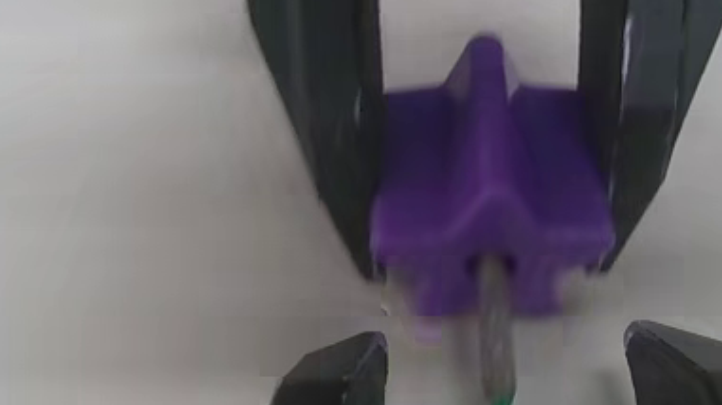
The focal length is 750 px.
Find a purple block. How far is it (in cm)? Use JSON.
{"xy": [489, 173], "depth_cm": 8.9}
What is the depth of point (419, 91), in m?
0.108
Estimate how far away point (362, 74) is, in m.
0.093
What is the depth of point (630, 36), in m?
0.090
